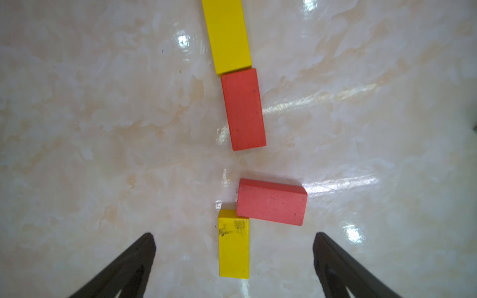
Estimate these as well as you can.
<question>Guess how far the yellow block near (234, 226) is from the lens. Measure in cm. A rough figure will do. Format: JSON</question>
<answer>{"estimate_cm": 16}</answer>
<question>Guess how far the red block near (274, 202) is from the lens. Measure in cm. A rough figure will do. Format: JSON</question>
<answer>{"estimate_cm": 15}</answer>
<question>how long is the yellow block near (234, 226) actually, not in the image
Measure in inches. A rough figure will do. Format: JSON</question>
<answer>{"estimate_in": 3}</answer>
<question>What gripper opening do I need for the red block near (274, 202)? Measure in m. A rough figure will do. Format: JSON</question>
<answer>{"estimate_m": 0.03}</answer>
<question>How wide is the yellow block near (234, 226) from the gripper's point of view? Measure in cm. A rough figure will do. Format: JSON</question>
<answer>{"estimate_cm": 3}</answer>
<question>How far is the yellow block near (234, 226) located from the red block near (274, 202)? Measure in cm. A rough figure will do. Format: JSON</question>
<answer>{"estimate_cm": 4}</answer>
